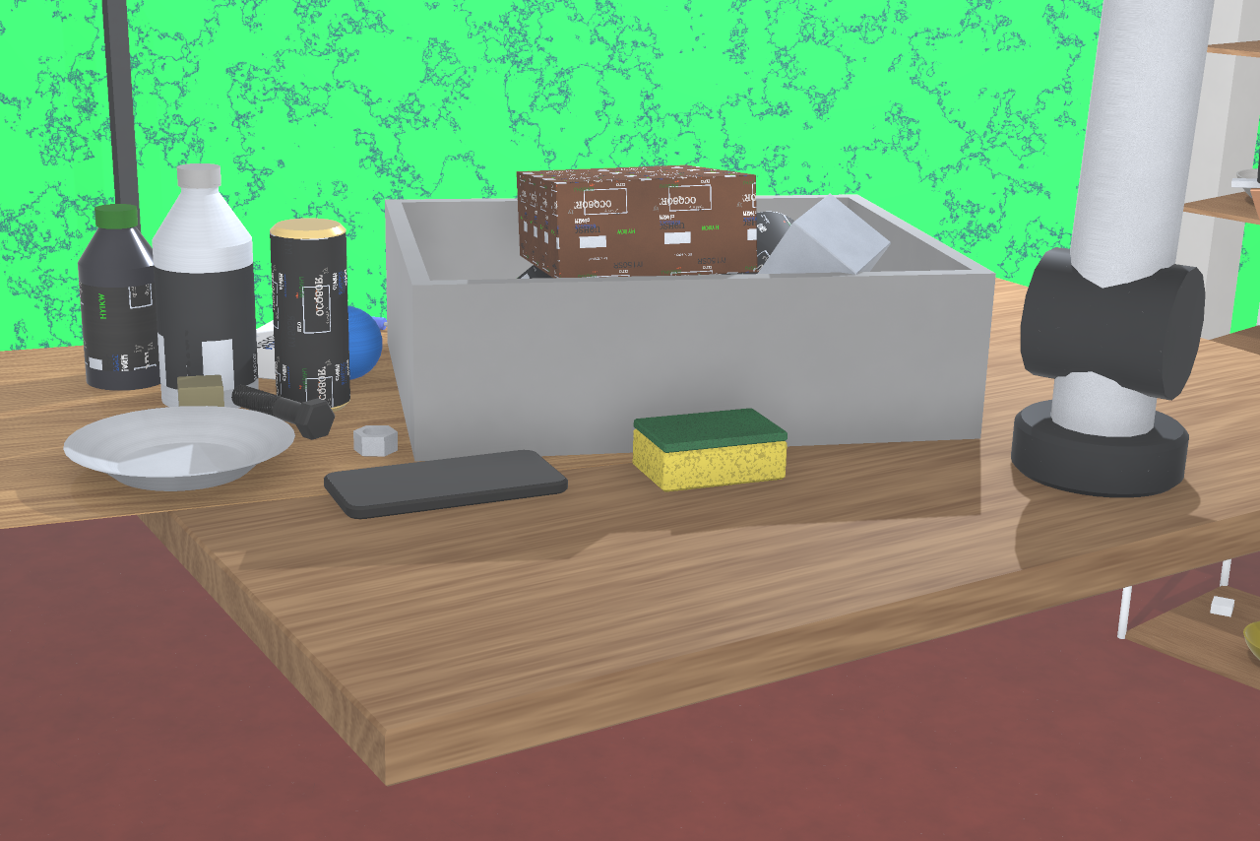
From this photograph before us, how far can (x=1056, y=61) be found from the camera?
11.151ft

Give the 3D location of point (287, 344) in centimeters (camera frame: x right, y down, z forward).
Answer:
(-24.2, -5.4, 121.0)

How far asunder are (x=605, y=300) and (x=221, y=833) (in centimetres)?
118.1

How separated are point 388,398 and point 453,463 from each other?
178 mm

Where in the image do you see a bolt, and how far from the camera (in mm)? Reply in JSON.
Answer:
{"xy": [295, 413], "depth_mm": 1178}

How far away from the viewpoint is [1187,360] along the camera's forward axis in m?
1.119

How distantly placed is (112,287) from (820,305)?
515 millimetres

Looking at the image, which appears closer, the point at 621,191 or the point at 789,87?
the point at 621,191

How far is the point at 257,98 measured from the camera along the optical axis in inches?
138.01

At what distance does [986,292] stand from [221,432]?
1.745ft

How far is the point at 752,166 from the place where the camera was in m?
3.494

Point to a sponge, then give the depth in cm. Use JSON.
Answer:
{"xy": [709, 449], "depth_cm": 109.5}

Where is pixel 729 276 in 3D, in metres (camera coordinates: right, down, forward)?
(0.067, -0.097, 1.147)

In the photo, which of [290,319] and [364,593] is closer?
[364,593]

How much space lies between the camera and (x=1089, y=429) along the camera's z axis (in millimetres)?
1116

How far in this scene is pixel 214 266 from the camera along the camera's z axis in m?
1.198

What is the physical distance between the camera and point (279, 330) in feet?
3.977

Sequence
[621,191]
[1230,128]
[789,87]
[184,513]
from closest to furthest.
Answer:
[184,513], [621,191], [1230,128], [789,87]

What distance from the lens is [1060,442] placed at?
1.106 meters
